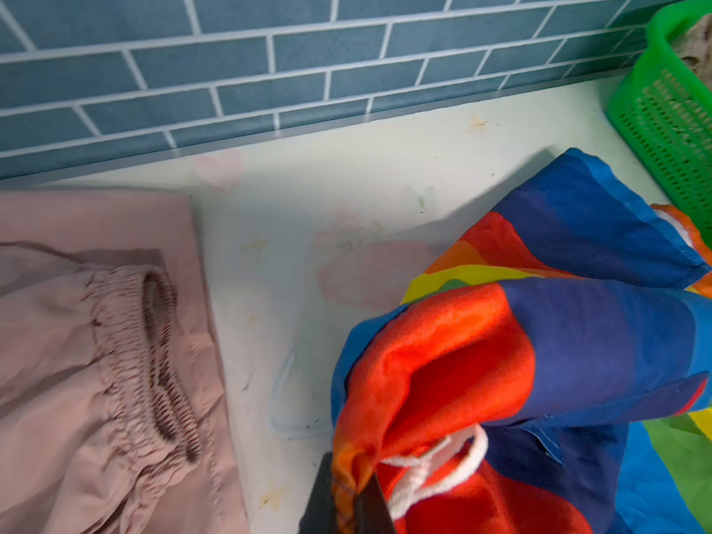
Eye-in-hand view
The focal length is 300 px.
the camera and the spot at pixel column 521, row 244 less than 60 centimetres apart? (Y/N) Y
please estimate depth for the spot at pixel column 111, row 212 26.9 centimetres
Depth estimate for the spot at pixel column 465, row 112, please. 44.7 centimetres
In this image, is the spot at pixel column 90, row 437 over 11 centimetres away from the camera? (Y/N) Y
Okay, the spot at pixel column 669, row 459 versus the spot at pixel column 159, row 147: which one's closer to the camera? The spot at pixel column 669, row 459
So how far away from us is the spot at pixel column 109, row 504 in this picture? 18.7 centimetres
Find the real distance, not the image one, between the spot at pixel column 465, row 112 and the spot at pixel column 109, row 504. 54.6 centimetres
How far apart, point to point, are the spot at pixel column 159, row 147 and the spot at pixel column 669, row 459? 58.8 centimetres
